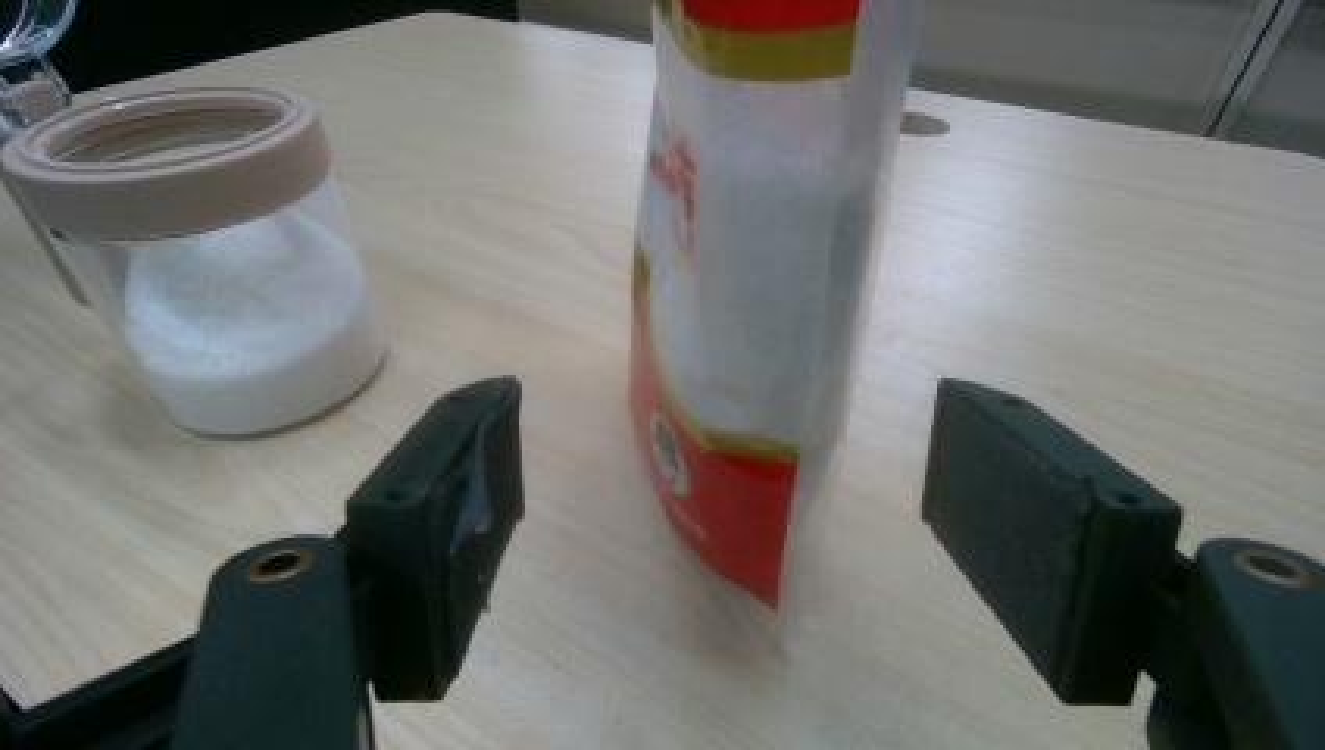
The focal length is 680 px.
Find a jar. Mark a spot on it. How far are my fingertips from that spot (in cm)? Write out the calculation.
Where the fingertips would meet: at (714, 414), depth ~ 11.2 cm
Jar: at (173, 182), depth ~ 17.2 cm
Forward = object depth - fingertip depth = 17.2 - 11.2 = 6.0 cm
Right of the fingertips ~ -13.3 cm
Down from the fingertips ~ -5.6 cm
Total distance = sqrt(forward**2 + right**2 + down**2) = sqrt(6.0**2 + (-13.3)**2 + (-5.6)**2) = 15.6 cm
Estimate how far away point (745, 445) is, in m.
0.128
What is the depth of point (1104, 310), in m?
0.287
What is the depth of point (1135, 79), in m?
1.032
